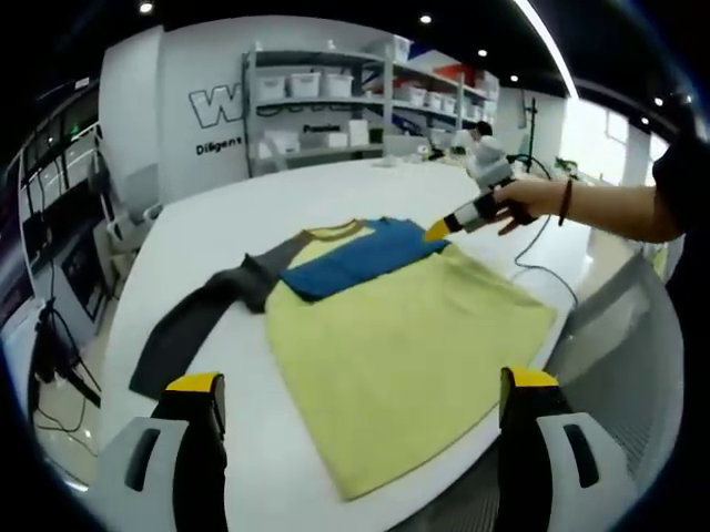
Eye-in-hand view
Who's farther from the camera here, the white desk at x=200, y=222 or the brown collar at x=330, y=229? -> white desk
How far is it from the white desk at x=200, y=222 over to the grey sleeve at x=189, y=327, in inches? Just the number. -> 17.4
At what distance from the camera does the yellow garment at x=405, y=344 appear, in inches? Just the number. -> 10.0
Estimate the camera's range to the grey sleeve at x=189, y=327. Use inches. Just the number. -> 10.0
I need to know which is nearer the camera, the spot at x=537, y=366 or the spot at x=290, y=428. -> spot at x=290, y=428
